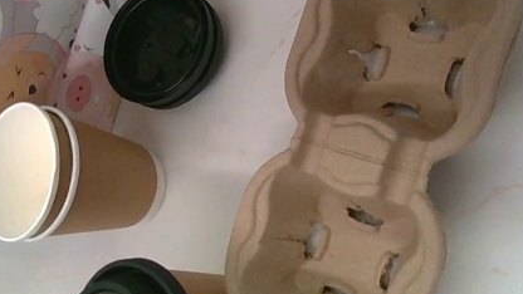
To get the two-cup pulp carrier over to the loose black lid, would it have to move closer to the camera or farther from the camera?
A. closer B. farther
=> B
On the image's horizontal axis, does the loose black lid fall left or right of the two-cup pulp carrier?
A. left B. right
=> A
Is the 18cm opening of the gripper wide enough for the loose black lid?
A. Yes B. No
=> A
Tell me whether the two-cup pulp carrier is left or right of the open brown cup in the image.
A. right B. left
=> A
